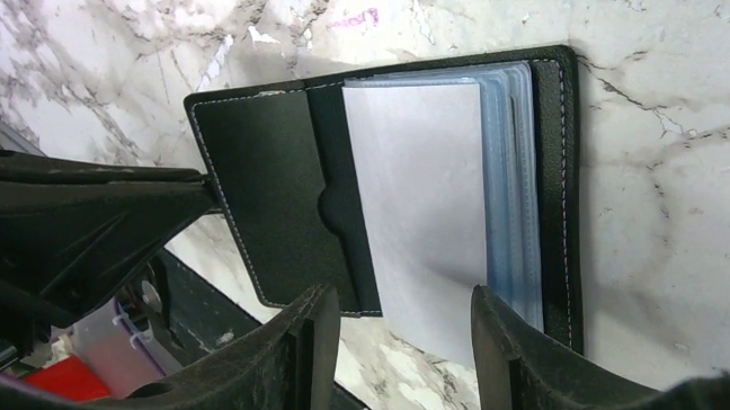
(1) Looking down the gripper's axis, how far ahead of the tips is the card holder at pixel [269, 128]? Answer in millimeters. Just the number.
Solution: 68
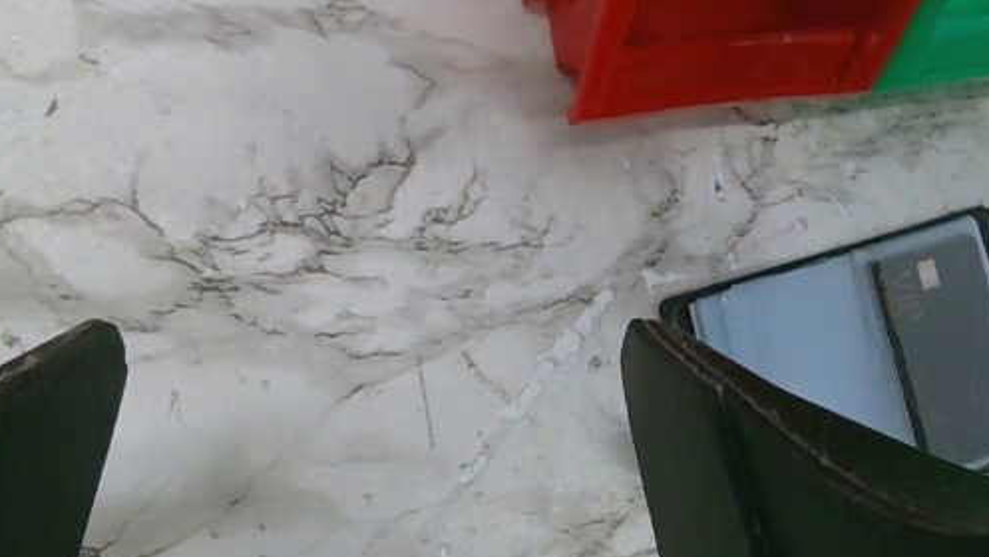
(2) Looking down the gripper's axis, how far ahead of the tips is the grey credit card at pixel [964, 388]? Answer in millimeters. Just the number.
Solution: 86
